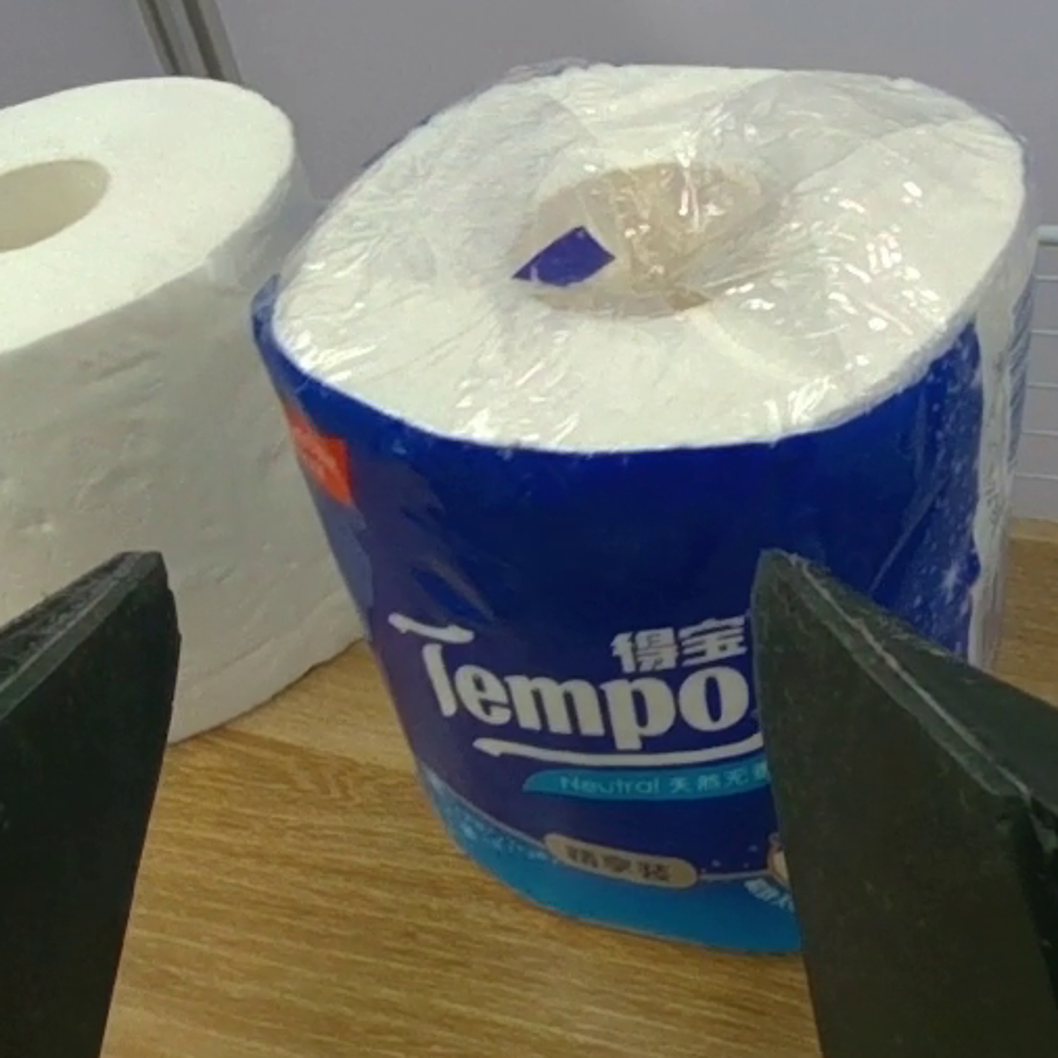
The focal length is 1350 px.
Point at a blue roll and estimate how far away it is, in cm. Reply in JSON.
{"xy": [642, 320], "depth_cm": 17.5}
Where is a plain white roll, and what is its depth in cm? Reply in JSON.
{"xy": [3, 293], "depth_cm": 23.8}
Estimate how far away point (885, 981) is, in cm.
10.2
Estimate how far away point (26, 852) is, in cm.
10.2
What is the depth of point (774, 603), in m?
0.138
